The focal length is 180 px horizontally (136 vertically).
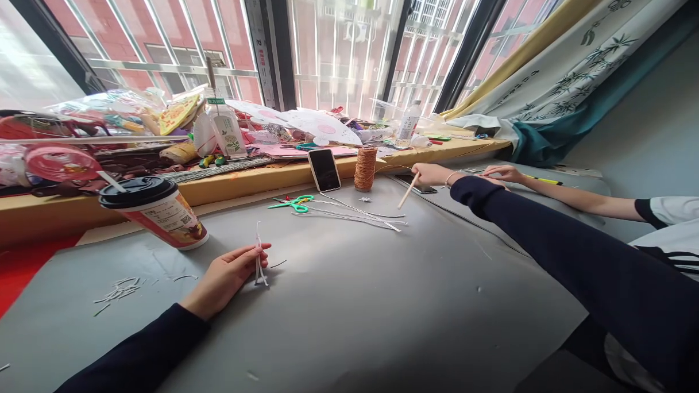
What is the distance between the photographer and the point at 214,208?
468 millimetres

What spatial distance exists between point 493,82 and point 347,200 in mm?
1374

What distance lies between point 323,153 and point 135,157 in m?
0.535

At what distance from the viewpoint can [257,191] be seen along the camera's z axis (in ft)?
1.722

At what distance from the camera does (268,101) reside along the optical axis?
0.901 meters

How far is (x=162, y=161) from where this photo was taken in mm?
485

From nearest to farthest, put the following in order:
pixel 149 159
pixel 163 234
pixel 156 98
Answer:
pixel 163 234
pixel 149 159
pixel 156 98

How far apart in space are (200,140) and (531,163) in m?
1.691

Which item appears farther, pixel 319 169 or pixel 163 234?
pixel 319 169

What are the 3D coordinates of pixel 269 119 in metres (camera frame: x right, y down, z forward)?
(-0.304, -0.387, 0.662)

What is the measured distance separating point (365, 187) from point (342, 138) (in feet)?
1.087

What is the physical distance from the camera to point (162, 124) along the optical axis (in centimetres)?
57.8

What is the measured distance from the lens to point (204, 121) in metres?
0.480

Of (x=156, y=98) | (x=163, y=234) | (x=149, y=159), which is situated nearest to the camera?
(x=163, y=234)

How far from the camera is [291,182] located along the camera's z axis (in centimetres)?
55.4

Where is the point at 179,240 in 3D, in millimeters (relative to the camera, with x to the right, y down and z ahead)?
(-320, 111, 310)

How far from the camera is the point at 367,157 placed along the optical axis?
50.1cm

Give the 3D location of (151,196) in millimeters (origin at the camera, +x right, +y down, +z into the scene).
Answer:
(-294, -1, 241)

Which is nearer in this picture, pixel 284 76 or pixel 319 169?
pixel 319 169

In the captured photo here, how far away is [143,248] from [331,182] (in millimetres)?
489

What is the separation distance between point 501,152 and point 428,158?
0.735 meters

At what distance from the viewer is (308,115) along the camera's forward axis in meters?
0.763
